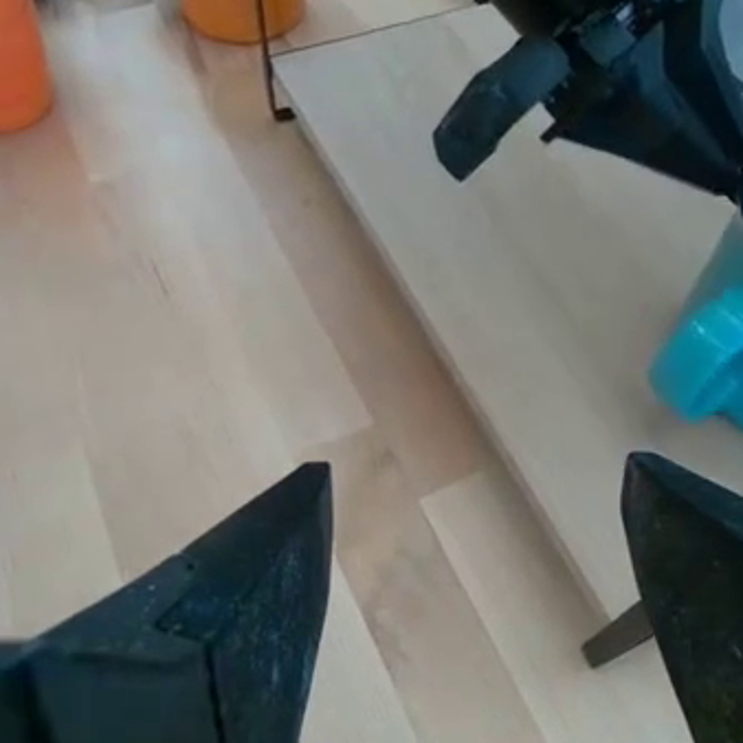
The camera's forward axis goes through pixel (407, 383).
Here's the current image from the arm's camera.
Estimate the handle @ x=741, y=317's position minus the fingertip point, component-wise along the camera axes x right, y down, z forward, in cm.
(11.8, -4.3, 16.2)
